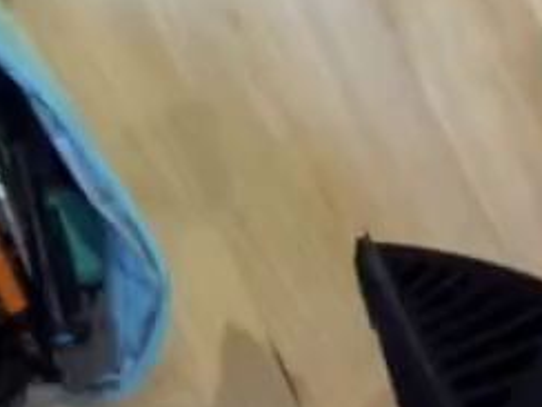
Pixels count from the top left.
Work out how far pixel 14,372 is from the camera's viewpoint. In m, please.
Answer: About 0.307m from the camera.
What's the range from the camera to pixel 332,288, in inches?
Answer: 15.7in.
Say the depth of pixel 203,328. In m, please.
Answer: Looks like 0.373m.
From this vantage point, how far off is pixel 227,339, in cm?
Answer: Close to 37.6cm.
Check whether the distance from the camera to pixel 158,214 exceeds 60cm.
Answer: no
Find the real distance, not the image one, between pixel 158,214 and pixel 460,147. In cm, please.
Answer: Around 16.8cm, point to point.
